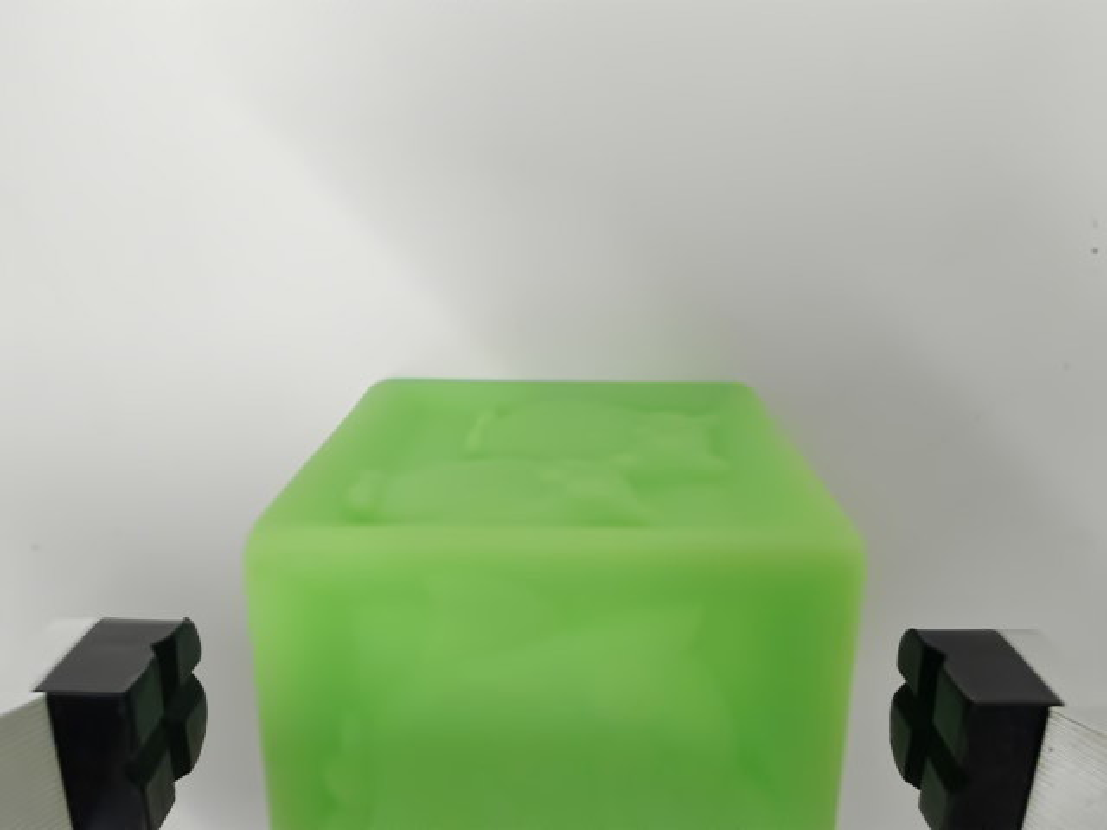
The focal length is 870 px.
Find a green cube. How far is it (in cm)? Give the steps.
Pixel: (550, 606)
Edges: (249, 605), (858, 605)
Apparent size = 858 - 249 = 609 px
Physical size ~ 5.4 cm
Depth = focal length * physical size / apparent size = 870 * 5.4 / 609 = 7.7 cm
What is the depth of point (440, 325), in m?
0.124
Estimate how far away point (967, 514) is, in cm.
13.1
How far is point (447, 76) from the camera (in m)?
0.115
